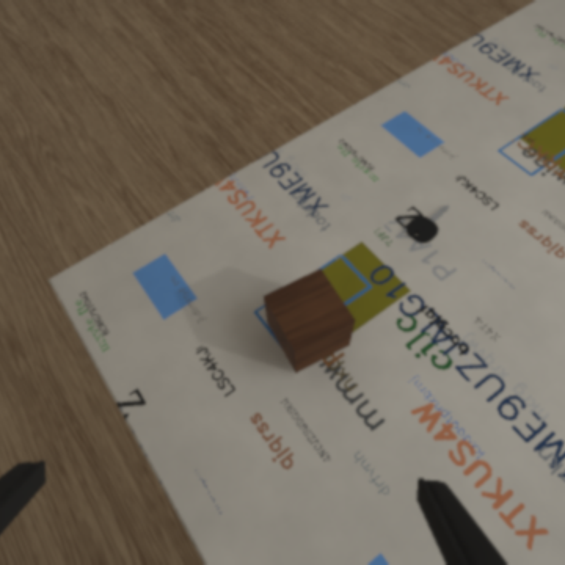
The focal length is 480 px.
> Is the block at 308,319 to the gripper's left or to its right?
right
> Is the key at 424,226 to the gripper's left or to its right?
right
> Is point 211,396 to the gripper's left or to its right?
left
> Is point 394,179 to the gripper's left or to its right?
right
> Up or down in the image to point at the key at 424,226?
up
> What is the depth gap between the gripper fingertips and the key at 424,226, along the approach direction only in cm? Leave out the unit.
33.8
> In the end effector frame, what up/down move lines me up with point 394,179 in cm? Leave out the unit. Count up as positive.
8.8
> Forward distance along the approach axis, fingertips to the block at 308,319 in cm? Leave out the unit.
23.8
